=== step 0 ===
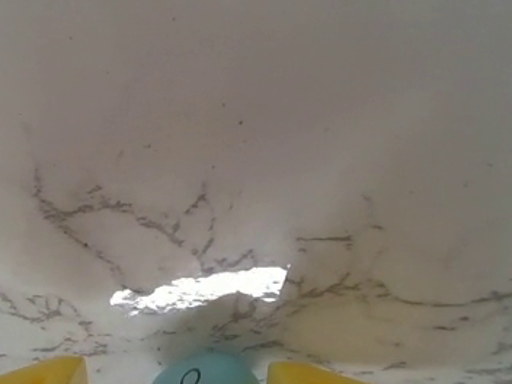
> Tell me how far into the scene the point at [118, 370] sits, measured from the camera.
4.3 in
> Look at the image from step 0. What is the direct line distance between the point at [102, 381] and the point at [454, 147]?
3.1 in
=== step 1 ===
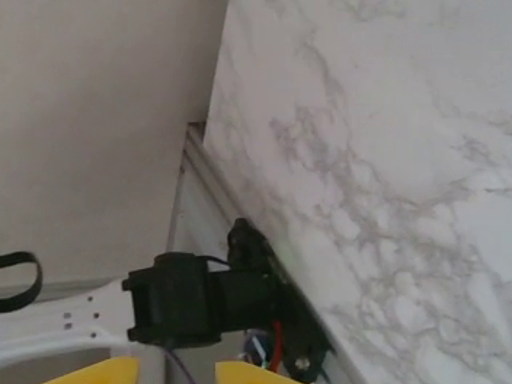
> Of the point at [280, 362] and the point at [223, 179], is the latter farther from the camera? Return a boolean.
True
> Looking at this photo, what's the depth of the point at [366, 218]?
18.4 in
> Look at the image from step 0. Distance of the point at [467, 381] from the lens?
3.9 in
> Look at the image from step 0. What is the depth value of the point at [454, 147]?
3.2 in
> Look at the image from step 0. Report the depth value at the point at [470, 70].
3.0 in
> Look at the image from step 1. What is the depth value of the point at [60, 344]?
19.9 in
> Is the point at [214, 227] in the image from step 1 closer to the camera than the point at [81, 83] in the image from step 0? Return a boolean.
False
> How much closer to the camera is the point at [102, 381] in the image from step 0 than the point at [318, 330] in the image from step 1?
16.8 in
